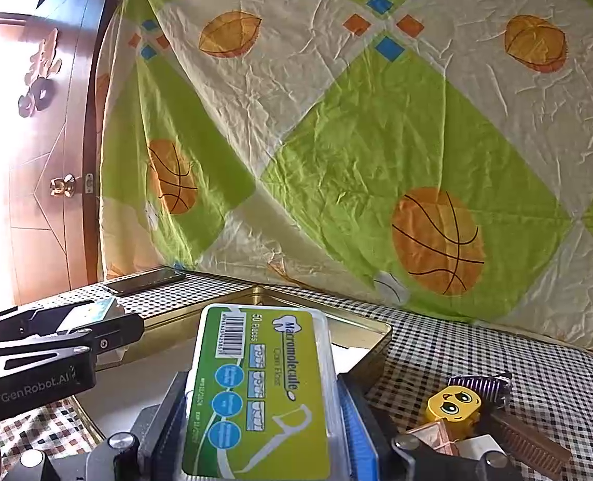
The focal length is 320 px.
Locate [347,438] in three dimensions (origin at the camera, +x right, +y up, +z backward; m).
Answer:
(0.017, -0.060, -0.084)

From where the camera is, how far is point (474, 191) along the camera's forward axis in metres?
0.42

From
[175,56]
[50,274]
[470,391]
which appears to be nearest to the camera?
[470,391]

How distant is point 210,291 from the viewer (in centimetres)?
54.9

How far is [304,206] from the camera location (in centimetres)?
53.4

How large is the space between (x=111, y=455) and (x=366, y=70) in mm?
545

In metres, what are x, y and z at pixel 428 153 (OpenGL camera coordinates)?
(0.199, 0.136, -0.441)

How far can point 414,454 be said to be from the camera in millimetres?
64

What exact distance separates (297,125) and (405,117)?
17.6 centimetres

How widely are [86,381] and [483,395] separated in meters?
0.29

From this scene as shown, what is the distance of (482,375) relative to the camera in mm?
314

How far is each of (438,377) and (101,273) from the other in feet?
2.63

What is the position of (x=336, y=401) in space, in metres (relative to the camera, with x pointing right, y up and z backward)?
(0.014, -0.051, -0.093)

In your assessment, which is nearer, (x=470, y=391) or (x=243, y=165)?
(x=470, y=391)

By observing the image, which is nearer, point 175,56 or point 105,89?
point 175,56

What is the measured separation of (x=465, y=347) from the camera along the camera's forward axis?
385 millimetres

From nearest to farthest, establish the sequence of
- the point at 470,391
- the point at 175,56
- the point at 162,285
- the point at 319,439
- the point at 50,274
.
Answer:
the point at 319,439, the point at 470,391, the point at 162,285, the point at 175,56, the point at 50,274

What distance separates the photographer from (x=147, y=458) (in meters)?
0.06

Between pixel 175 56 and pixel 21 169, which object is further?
pixel 21 169

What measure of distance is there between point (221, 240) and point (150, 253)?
0.21 metres

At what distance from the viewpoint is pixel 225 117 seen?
55.8 cm

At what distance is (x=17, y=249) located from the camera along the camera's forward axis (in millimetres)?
915

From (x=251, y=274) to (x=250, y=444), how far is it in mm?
531
